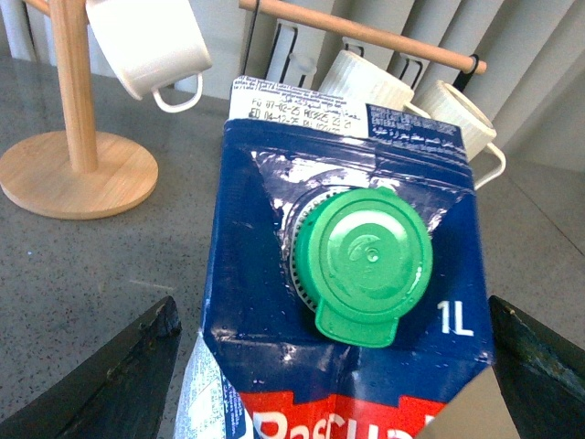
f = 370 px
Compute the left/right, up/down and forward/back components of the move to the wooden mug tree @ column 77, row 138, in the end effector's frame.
Left 18.9 cm, then down 2.0 cm, then forward 22.3 cm
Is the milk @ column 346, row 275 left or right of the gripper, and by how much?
Right 0.2 cm
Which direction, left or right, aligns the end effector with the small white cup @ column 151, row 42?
Left
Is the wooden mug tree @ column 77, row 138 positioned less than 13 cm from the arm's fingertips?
No
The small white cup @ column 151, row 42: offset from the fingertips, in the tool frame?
Left 10.7 cm, then up 5.3 cm, then forward 20.5 cm
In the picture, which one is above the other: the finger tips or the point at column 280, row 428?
The finger tips
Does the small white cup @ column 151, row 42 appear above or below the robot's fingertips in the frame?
Above
